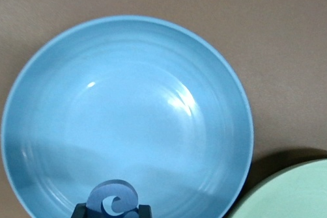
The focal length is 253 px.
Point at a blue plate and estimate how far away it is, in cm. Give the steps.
Location: (48, 88)
Endpoints: (4, 112), (253, 141)
Size in pixels = sqrt((253 - 4)**2 + (141 - 112)**2) = 251 px
Real size ~ 18.9 cm
Depth = focal length * real size / size in pixels = 253 * 18.9 / 251 = 19.1 cm
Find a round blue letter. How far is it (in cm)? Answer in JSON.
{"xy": [113, 205], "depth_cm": 14.9}
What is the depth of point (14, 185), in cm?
19.9
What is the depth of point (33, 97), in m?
0.197
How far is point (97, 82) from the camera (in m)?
0.202
